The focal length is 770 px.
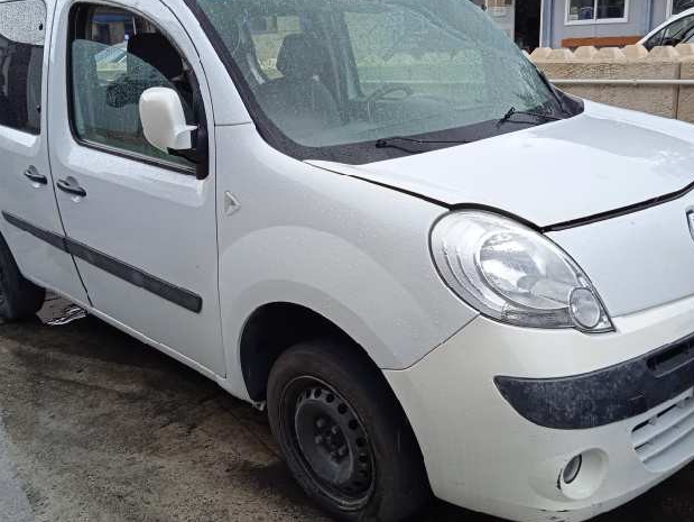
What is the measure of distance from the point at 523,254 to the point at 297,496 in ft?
4.46

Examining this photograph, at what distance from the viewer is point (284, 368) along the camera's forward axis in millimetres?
2589

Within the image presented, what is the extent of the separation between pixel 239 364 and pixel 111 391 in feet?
4.37

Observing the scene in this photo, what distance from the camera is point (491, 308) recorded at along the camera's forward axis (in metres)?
2.00

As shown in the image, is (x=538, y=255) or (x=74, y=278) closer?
(x=538, y=255)

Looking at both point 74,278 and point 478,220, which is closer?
point 478,220

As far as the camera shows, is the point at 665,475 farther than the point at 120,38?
No

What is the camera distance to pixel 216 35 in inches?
107

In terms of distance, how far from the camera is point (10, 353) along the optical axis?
4397mm

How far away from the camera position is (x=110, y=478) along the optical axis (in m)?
3.04

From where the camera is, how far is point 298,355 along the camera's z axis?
8.23 feet

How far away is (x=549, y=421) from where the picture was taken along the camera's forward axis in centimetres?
196

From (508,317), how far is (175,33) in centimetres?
161

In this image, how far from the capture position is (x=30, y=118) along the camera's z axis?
3672mm

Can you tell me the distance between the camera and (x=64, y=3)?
133 inches

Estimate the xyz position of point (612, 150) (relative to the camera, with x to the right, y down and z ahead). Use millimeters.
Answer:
(888, -367, 2588)

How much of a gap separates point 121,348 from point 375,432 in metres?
2.47

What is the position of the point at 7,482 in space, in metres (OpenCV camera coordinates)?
(-1.35, 0.88, 3.06)

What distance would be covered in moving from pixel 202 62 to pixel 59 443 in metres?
1.79

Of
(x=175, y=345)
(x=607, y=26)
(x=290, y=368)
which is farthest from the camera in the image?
(x=607, y=26)

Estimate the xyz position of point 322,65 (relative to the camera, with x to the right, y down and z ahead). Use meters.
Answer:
(-0.09, -0.72, 2.86)

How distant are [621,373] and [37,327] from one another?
3832mm

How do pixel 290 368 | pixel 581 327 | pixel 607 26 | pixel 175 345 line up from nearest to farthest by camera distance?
pixel 581 327, pixel 290 368, pixel 175 345, pixel 607 26
